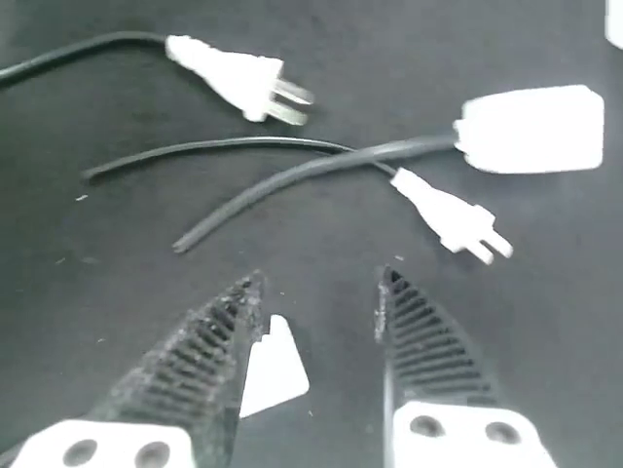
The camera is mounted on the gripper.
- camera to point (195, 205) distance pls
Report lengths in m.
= 0.180
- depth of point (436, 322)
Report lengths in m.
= 0.104
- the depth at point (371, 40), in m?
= 0.182
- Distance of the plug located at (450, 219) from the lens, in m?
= 0.184
